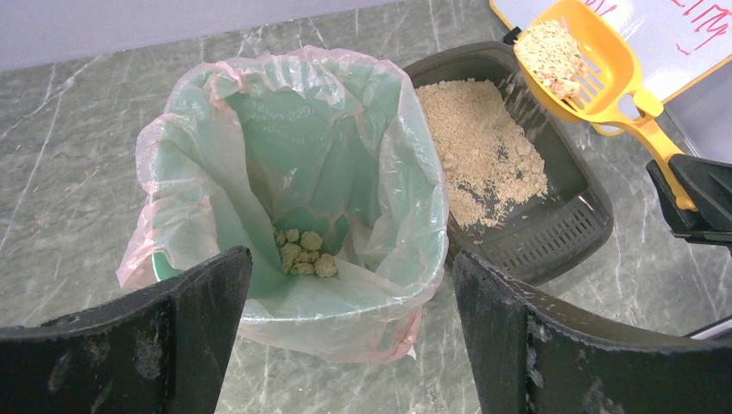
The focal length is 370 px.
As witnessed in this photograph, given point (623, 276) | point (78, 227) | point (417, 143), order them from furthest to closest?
point (623, 276), point (78, 227), point (417, 143)

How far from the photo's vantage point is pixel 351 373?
0.472 m

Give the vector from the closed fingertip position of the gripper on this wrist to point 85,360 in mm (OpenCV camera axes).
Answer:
(-40, 8, -88)

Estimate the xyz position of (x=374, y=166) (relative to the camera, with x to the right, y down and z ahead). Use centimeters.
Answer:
(1.0, -4.4, 38.3)

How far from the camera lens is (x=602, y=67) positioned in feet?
1.185

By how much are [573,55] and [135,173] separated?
57.3 centimetres

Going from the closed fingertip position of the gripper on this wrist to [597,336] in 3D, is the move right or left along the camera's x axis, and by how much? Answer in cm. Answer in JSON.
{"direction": "right", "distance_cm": 4.6}

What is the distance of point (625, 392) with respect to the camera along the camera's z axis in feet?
0.178

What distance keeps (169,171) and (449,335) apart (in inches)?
15.60

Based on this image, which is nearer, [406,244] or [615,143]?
[406,244]

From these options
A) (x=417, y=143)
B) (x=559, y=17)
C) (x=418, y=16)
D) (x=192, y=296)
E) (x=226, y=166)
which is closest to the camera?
(x=192, y=296)

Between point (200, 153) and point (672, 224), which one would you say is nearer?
point (200, 153)

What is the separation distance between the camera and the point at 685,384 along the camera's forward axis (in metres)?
0.046

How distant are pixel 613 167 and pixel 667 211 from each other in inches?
11.06

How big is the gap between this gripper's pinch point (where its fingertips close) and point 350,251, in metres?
0.331

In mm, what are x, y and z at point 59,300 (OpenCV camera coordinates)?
(-388, 116, 467)

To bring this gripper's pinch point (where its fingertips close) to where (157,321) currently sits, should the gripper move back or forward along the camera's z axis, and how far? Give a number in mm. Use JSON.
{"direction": "back", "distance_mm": 67}

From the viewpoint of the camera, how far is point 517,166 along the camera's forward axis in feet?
1.938

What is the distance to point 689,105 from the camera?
0.685m

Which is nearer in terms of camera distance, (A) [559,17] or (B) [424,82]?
(A) [559,17]

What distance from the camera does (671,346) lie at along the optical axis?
0.145 feet

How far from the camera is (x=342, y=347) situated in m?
0.272

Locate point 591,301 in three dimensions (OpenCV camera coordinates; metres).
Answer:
(0.329, 0.134, 0.536)

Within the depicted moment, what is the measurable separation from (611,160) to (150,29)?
797mm

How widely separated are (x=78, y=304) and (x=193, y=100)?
1.168ft

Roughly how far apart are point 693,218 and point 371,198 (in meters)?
0.317

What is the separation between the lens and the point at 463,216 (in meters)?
0.555
